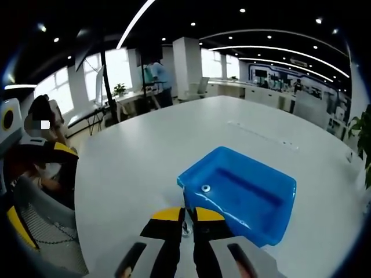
the blue container located at (243, 197) observed depth	7.4 inches
less depth (pixel (234, 135) vs pixel (216, 74))	Pixel (234, 135)
point-to-point distance the blue container located at (243, 197)–pixel (175, 198)	4.7 inches
